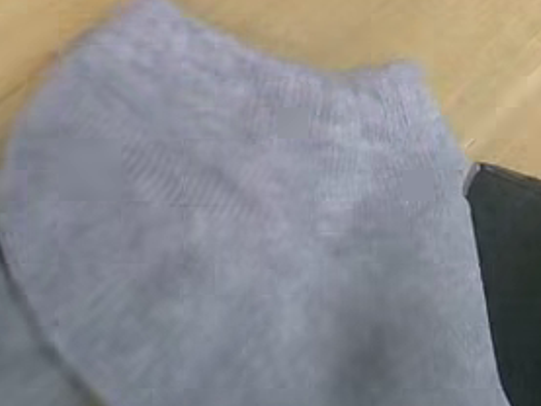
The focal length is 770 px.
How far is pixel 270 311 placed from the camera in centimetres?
14.9

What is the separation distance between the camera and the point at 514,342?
99 mm

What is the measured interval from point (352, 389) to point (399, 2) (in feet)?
0.338

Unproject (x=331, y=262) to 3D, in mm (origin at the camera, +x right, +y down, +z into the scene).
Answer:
(11, 11, 153)

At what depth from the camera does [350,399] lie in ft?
0.476

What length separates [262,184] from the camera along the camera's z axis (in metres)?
0.159

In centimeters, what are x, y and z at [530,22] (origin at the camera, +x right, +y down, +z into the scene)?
(6.7, -4.7, 20.4)

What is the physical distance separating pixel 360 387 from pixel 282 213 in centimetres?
3.5

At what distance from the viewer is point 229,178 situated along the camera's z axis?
159mm

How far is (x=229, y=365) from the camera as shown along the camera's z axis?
14.5cm

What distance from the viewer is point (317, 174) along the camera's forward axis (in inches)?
6.35

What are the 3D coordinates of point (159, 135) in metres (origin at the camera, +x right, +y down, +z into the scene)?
(-0.024, -0.014, 0.164)

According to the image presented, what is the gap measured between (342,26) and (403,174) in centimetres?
4.9

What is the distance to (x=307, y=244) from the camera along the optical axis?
6.06 inches

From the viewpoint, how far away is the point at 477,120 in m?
0.191

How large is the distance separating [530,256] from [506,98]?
0.107m
